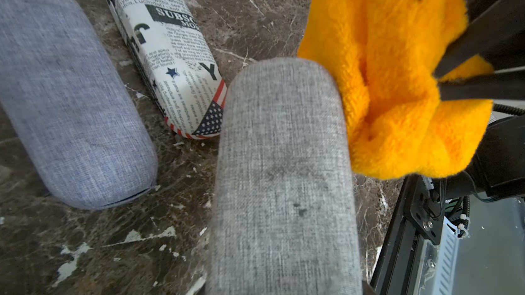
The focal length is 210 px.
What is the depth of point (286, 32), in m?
0.307
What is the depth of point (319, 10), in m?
0.106
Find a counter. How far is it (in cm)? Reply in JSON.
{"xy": [83, 262], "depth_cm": 13.5}
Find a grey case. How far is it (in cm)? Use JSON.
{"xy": [282, 187], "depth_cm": 8.2}
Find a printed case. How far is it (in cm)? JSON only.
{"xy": [171, 59], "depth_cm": 16.6}
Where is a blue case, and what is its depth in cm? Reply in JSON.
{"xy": [59, 92], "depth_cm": 12.5}
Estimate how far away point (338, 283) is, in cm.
7.4
